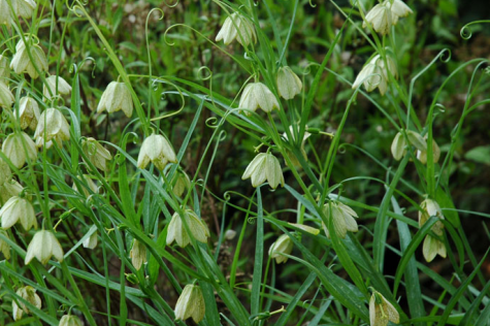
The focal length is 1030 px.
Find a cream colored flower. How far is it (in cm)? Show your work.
Position in the image: (264, 171)
Edge pixels: (247, 167), (283, 175)
Apparent span = sqrt((283 - 247)**2 + (175 - 167)**2) = 37 px
True span ~ 3.0 cm
Depth = focal length * true span / apparent span = 1030 * 3.0 / 37 = 83.5 cm
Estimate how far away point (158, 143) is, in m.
0.792
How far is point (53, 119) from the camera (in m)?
0.791
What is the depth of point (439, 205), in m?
0.923
